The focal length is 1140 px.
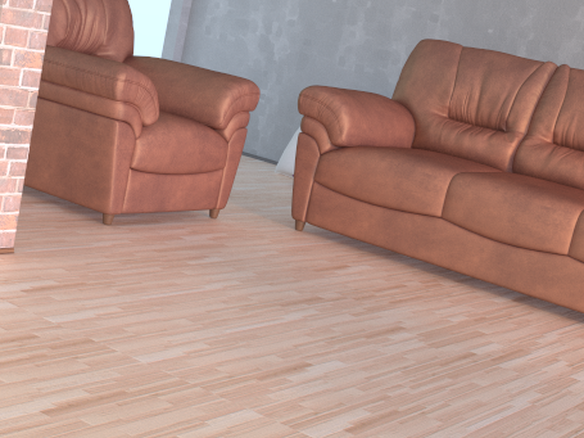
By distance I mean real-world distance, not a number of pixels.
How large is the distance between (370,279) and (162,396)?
190 centimetres

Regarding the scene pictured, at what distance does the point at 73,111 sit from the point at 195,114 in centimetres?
65

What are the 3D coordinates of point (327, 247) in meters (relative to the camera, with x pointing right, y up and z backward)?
(0.15, -0.12, -4.93)

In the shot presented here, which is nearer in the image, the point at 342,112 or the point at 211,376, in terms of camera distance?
the point at 211,376

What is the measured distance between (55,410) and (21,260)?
1.27 metres

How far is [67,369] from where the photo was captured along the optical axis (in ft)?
8.94

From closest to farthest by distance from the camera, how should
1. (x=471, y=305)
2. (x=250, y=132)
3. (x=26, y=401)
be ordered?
(x=26, y=401)
(x=471, y=305)
(x=250, y=132)

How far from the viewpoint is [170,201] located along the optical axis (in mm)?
4676

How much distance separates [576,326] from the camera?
440 cm

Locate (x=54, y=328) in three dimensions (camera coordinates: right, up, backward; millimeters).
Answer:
(-635, -292, -3020)

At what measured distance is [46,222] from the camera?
425cm

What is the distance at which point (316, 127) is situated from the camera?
199 inches

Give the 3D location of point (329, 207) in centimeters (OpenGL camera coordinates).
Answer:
(16, 5, -504)

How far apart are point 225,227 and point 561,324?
1.46 meters

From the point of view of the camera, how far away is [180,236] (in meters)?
4.50

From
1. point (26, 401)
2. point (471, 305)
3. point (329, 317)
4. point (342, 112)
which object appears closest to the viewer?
point (26, 401)

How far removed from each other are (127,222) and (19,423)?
2250 mm

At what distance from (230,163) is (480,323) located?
141cm

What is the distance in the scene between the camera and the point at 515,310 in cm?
447

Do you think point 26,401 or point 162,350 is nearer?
point 26,401

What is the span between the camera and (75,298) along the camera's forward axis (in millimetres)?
3335

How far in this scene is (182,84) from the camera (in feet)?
16.2

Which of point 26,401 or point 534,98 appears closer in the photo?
point 26,401
